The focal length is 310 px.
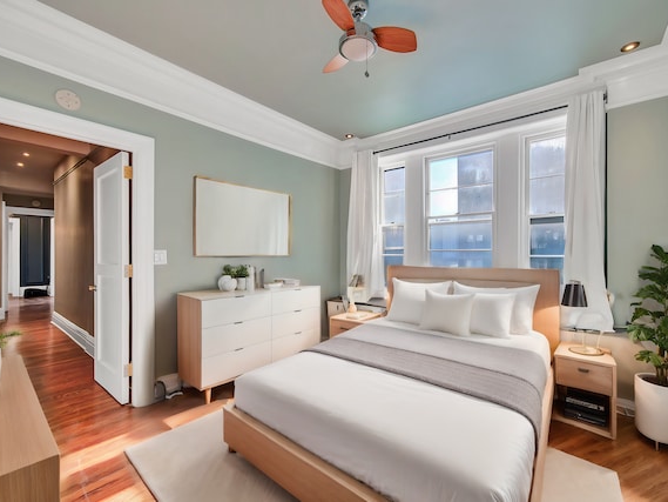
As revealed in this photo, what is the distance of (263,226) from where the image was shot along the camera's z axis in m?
3.61

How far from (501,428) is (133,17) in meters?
3.09

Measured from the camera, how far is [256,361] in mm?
3065

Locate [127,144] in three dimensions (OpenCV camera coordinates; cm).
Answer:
(-165, -85, 254)

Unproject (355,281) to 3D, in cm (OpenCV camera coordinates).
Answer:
(28, 39, 405)

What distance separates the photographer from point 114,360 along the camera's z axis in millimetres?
2770

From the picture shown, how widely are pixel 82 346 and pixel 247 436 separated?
3.63 metres

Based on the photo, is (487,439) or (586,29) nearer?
(487,439)

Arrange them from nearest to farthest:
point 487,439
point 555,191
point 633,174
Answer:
point 487,439, point 633,174, point 555,191

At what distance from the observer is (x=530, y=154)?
311 cm

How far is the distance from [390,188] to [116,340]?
11.2 feet

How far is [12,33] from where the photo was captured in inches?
78.7

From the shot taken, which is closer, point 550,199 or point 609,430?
point 609,430

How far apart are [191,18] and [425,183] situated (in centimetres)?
279

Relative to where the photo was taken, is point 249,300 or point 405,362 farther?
point 249,300

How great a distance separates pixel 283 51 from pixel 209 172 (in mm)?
1335

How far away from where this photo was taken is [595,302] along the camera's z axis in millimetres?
2552

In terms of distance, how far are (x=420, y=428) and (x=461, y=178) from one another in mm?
2984

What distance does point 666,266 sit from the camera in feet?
7.50

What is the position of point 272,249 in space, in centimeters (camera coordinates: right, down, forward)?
(-72, -1, 374)

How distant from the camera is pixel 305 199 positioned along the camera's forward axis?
4128 mm

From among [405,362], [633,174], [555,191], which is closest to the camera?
[405,362]

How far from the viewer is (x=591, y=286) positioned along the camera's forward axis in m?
2.57
